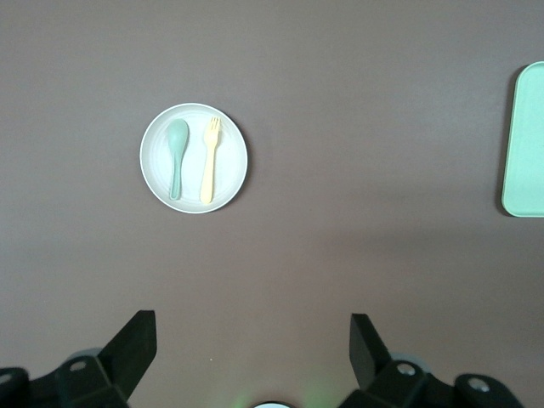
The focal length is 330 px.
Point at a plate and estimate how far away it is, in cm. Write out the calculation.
Location: (231, 153)
Opposite edges: (193, 103), (193, 212)
Span in pixels = 212 - 103 = 109 px
Real span ≈ 20.3 cm
Depth = focal length · real span / span in pixels = 330 · 20.3 / 109 = 61.5 cm
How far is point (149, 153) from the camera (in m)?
0.618
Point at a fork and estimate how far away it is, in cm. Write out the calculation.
Location: (212, 131)
Opposite edges: (204, 202), (213, 117)
Span in pixels = √((213 - 204)² + (202 - 117)²) = 85 px
Real span ≈ 15.9 cm
Depth = focal length · real span / span in pixels = 330 · 15.9 / 85 = 61.7 cm
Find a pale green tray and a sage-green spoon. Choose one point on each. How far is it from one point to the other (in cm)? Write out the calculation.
Pale green tray: at (524, 173), depth ≈ 58.2 cm
Sage-green spoon: at (178, 129), depth ≈ 60.5 cm
Gap in the image plane ≈ 62.7 cm
Depth gap = 60.5 - 58.2 = 2.3 cm
Distance = √(gap in the image plane² + depth gap²) = √(62.7² + 2.3²) = 62.7 cm
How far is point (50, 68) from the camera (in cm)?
60.9
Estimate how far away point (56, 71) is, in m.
0.610
